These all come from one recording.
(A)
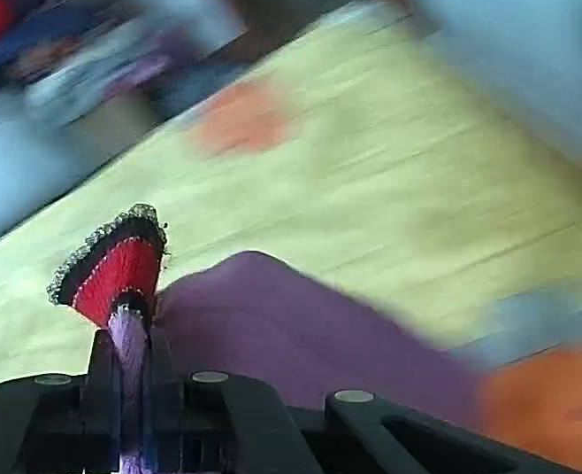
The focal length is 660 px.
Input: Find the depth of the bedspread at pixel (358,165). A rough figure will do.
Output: 431mm
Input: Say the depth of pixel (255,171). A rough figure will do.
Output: 501mm
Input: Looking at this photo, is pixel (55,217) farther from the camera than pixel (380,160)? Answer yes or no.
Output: Yes
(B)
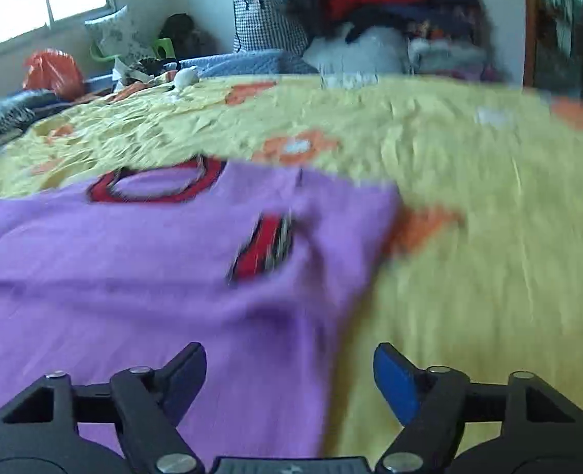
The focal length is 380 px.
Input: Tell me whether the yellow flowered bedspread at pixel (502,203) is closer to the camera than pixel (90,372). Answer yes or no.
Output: No
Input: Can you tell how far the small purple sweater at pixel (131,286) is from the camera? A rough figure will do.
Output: 272mm
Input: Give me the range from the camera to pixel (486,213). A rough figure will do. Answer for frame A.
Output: 334mm
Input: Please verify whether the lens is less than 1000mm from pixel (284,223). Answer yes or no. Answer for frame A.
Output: Yes
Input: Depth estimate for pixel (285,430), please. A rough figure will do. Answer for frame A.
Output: 84mm
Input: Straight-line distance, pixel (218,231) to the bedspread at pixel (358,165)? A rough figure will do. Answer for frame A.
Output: 111mm
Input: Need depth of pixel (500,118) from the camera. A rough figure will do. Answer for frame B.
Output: 458mm
